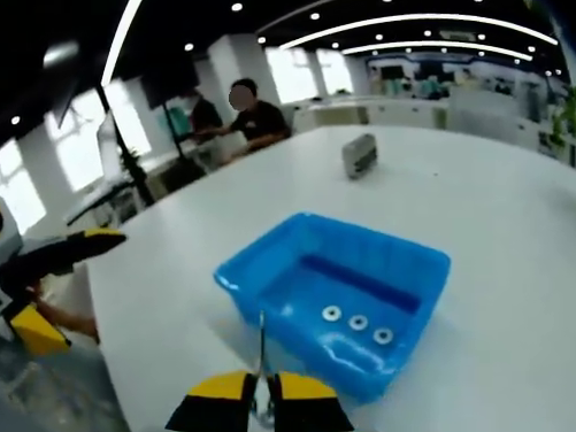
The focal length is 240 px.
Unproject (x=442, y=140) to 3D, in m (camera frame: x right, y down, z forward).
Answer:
(0.504, -0.262, 0.656)

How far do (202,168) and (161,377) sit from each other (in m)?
2.269

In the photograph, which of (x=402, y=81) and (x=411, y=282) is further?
(x=402, y=81)

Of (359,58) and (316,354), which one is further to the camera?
(359,58)

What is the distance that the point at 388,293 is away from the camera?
0.201 metres

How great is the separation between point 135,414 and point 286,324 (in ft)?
0.537

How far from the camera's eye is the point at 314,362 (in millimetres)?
147

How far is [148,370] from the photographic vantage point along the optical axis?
169 millimetres

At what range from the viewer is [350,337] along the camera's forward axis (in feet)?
0.570

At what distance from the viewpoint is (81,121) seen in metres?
2.616

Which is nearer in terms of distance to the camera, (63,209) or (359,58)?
(63,209)

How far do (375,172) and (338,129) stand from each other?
648 mm

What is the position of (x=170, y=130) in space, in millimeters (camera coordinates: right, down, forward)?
(-869, -691, 1642)

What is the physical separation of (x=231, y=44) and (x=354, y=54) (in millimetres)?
4113

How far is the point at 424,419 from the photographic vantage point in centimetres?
9.8

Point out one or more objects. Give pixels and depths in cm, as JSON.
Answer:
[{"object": "blue container", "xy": [348, 288], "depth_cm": 22.0}]

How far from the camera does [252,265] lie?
22.9cm

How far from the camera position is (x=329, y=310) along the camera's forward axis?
199mm
